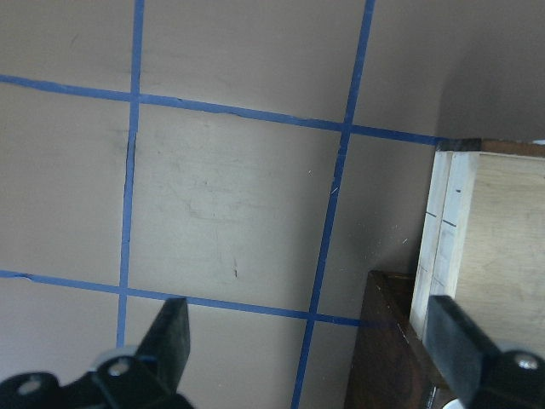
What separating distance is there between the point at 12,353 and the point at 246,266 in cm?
33.6

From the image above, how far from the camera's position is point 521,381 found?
91 millimetres

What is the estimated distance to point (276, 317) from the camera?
505mm

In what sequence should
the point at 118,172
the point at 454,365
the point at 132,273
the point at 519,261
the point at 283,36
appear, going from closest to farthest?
the point at 454,365
the point at 519,261
the point at 283,36
the point at 118,172
the point at 132,273

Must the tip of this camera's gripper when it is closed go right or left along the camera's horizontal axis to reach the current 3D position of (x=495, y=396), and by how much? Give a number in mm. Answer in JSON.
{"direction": "right", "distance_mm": 32}

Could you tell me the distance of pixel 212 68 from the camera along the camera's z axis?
434mm

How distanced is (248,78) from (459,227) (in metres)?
0.267

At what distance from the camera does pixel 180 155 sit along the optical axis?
0.457m

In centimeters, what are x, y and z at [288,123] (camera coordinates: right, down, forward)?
(1.0, -9.0, 44.8)

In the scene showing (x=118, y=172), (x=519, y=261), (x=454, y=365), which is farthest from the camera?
(x=118, y=172)

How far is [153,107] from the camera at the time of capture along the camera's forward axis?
0.445 meters

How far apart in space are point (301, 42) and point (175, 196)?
224mm

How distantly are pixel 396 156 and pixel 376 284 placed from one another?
147mm

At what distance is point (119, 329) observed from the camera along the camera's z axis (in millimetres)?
511

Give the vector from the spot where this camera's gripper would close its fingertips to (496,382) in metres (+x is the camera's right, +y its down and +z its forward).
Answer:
(0.038, 0.002, -0.069)

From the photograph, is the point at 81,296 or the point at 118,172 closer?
the point at 118,172

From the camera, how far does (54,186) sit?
0.467 m

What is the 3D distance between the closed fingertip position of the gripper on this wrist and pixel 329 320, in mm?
367

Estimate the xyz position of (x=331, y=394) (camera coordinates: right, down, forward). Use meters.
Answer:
(0.070, 0.254, 0.531)

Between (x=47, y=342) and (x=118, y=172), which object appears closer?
(x=118, y=172)

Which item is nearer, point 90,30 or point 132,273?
point 90,30

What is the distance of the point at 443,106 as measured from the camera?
0.442m

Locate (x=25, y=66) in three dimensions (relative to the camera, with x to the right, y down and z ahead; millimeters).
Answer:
(-278, -151, 435)

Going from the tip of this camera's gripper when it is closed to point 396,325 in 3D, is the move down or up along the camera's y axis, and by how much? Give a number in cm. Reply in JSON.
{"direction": "down", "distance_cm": 7.5}

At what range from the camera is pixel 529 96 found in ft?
1.440

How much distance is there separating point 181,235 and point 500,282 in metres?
0.342

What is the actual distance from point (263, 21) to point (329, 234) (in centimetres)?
24.9
